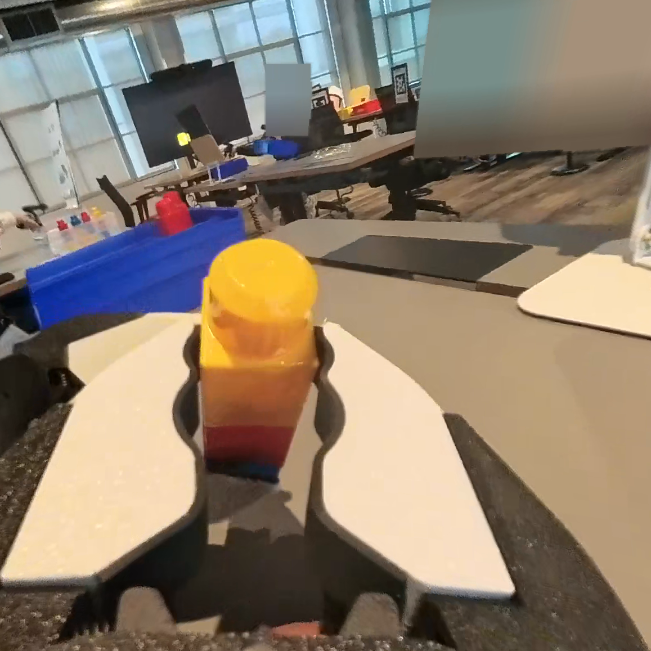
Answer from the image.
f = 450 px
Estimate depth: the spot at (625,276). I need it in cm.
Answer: ~40.4 cm
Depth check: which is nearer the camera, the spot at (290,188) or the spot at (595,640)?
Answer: The spot at (595,640)
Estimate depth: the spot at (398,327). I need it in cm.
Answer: ~41.8 cm
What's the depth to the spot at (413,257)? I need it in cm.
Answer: ~57.4 cm
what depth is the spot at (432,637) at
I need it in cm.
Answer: ~6.1 cm
